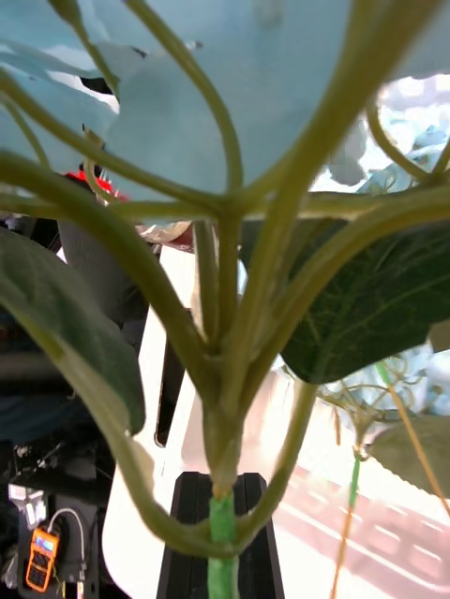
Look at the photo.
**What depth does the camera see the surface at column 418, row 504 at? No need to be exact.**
Estimated at 29 cm.

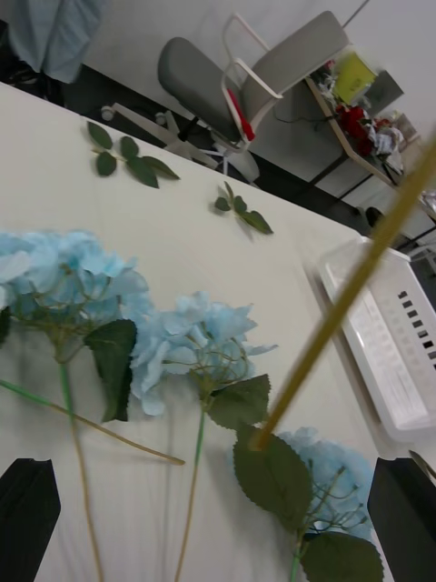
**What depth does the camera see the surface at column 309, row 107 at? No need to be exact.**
Estimated at 247 cm.

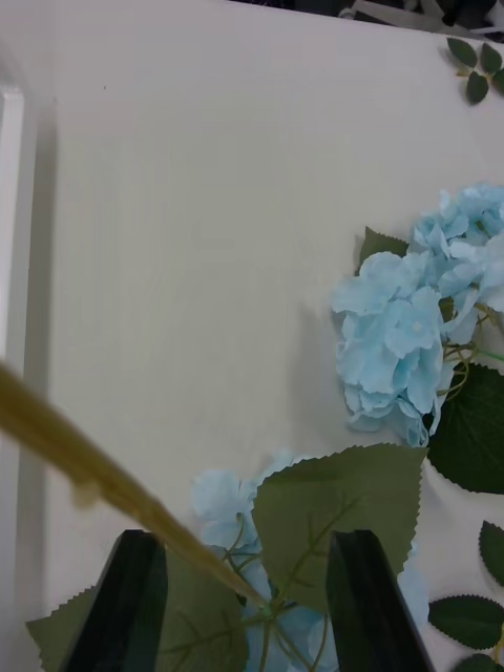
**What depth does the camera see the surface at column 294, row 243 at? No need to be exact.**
Estimated at 34 cm.

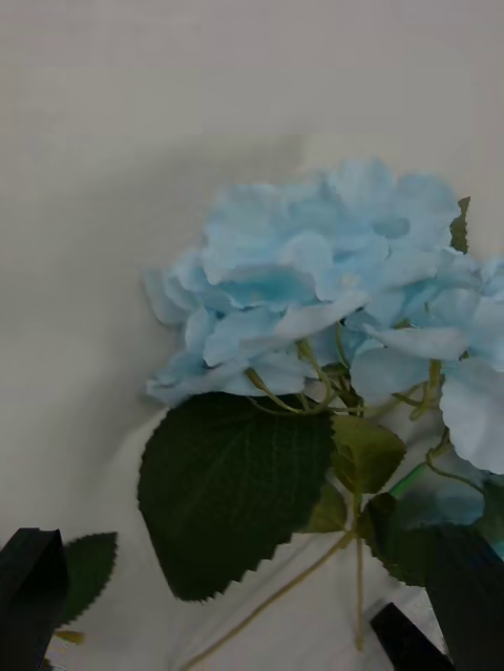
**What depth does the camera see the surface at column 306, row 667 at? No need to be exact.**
Estimated at 27 cm.

